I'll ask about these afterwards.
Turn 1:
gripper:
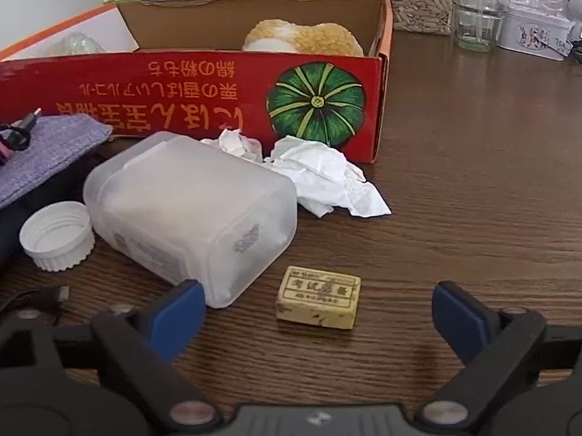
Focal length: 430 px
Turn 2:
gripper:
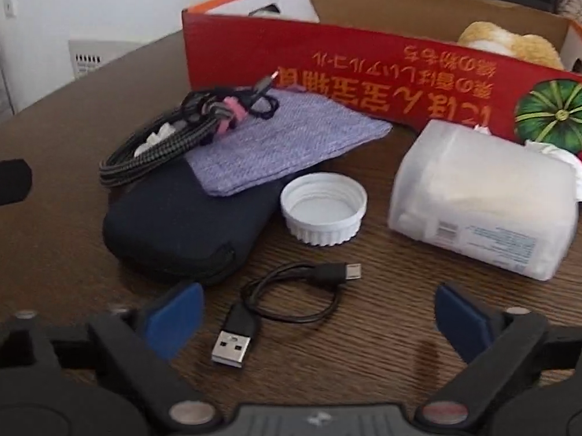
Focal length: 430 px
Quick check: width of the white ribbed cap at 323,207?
Around 1.6 inches.
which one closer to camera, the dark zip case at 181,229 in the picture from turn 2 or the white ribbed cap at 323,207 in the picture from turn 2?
The dark zip case.
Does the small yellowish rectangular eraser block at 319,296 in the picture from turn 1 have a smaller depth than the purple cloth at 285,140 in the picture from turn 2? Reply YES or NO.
YES.
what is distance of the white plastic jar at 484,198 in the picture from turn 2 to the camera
Around 7.0 inches.
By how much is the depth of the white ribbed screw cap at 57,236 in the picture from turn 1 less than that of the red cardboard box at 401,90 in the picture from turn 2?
3.7 inches.
